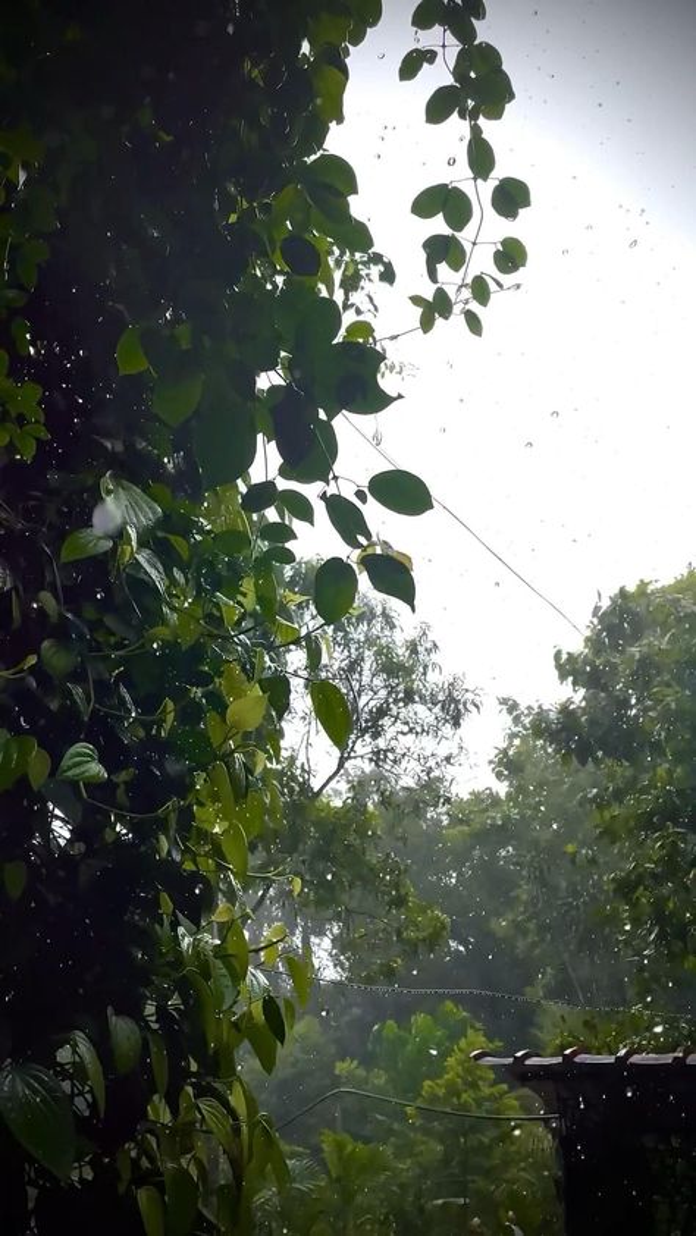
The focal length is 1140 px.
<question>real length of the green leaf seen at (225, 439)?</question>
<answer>0.12 metres</answer>
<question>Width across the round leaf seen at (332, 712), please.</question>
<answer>0.05 metres</answer>
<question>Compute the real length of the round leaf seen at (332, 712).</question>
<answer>0.10 metres</answer>
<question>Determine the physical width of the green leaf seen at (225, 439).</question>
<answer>0.08 metres</answer>
